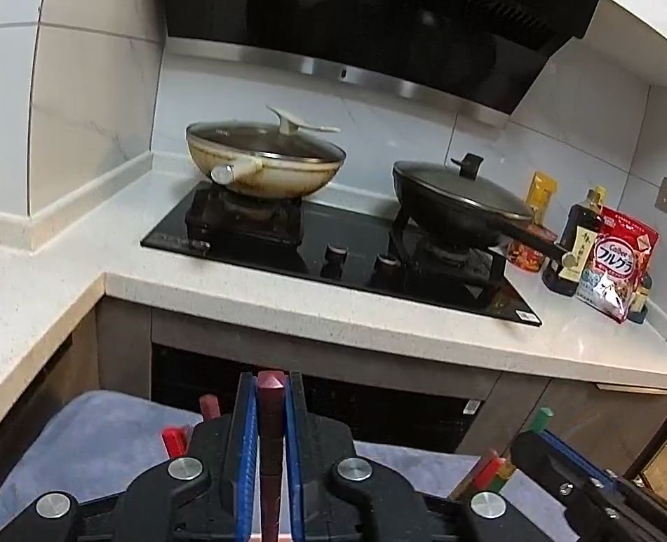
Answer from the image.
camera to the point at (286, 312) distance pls It's 0.609 m away.
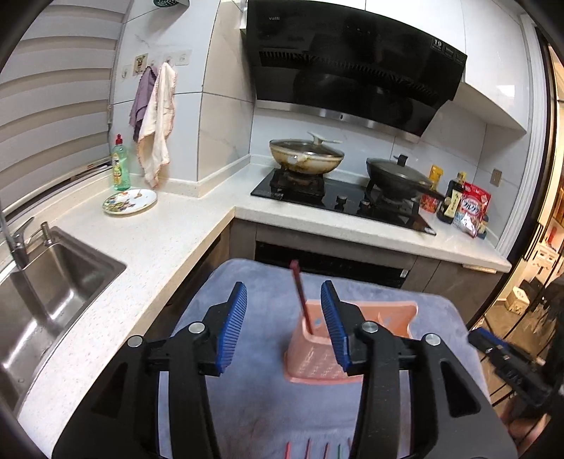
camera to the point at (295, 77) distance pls It's 0.818 m away.
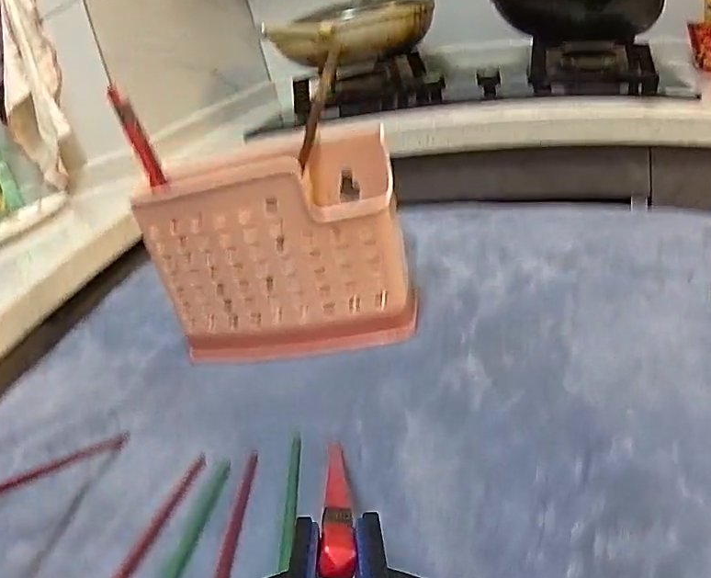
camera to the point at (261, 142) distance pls It's 0.920 m away.
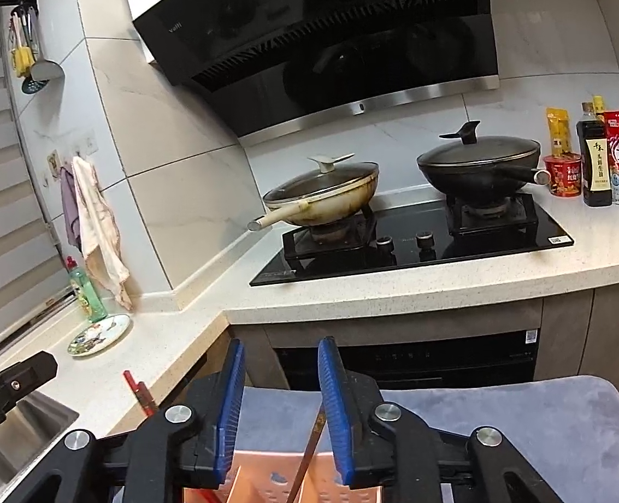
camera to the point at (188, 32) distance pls It's 0.708 m away.
